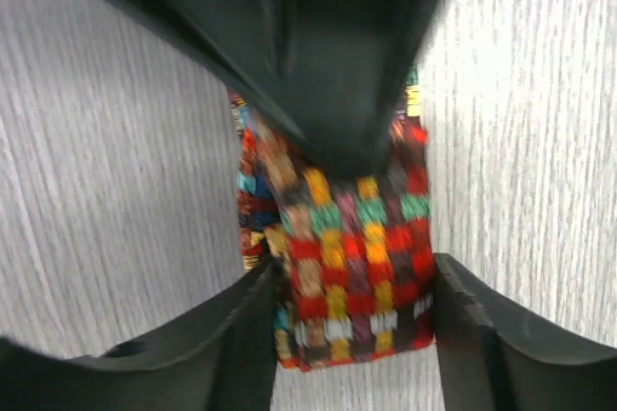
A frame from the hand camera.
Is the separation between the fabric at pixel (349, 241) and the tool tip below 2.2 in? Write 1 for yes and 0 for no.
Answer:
1
